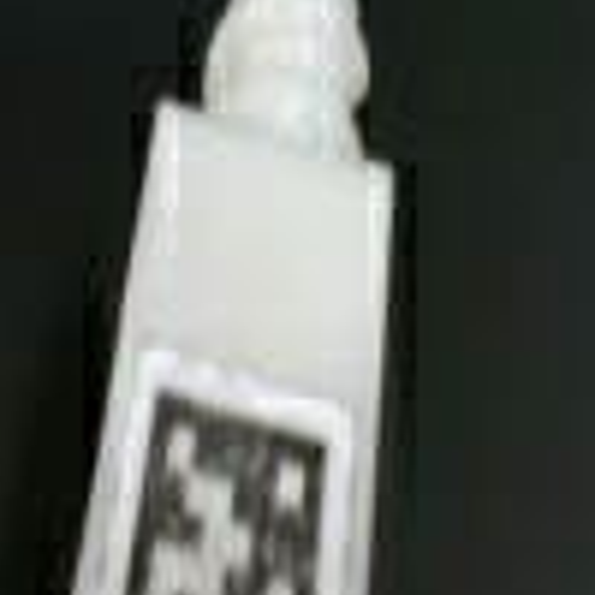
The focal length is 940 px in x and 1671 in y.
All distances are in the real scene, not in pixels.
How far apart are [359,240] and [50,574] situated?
5.0 cm

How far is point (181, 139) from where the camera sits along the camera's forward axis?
0.375 ft

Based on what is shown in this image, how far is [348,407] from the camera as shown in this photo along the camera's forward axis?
0.105 m

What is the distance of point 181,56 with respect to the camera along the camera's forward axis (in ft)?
0.511

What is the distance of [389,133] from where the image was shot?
0.154 metres

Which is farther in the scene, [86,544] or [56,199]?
[56,199]

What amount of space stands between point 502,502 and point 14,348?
7.2 centimetres

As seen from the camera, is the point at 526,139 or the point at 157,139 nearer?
the point at 157,139

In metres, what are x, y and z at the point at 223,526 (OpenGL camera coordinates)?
(-0.008, -0.013, -0.100)

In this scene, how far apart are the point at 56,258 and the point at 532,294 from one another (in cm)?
7.3

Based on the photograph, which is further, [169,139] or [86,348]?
[86,348]

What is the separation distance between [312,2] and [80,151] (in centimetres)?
4.2

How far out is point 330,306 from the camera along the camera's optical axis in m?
0.109

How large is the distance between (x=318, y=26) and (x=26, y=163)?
0.049 m

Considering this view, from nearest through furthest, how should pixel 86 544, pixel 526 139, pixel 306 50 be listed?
pixel 86 544 < pixel 306 50 < pixel 526 139

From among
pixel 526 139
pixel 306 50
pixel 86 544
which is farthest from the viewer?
pixel 526 139

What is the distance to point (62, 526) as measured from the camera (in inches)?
5.12

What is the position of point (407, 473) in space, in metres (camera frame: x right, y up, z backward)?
(0.016, -0.014, -0.137)

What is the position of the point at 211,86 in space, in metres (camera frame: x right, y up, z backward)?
(-0.012, 0.017, -0.131)

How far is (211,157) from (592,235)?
0.069 metres

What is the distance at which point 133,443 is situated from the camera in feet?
0.335

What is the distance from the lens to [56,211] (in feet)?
0.475

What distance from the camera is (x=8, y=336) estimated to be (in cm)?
13.8
